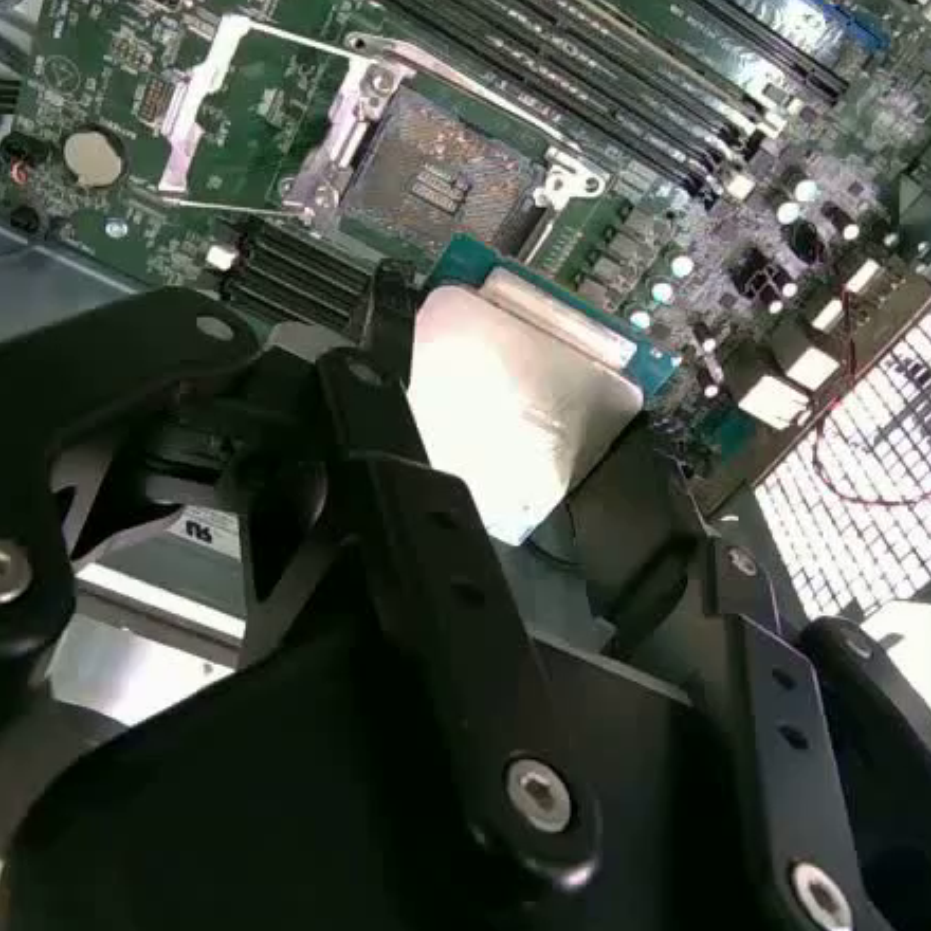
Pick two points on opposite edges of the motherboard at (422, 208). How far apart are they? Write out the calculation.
Actual span ≈ 33.1 cm
Opposite edges: (3, 208), (898, 208)
Span in the image = 898 - 3 = 895 px
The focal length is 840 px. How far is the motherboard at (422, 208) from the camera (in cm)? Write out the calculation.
Depth = focal length × actual span / span in the image = 840 × 33.1 / 895 = 31.1 cm
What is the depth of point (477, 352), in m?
0.142
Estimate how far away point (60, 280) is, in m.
0.308
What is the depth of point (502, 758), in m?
0.062
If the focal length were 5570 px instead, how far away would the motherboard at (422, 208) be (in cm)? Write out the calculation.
Depth = focal length × actual span / span in the image = 5570 × 33.1 / 895 = 206.0 cm
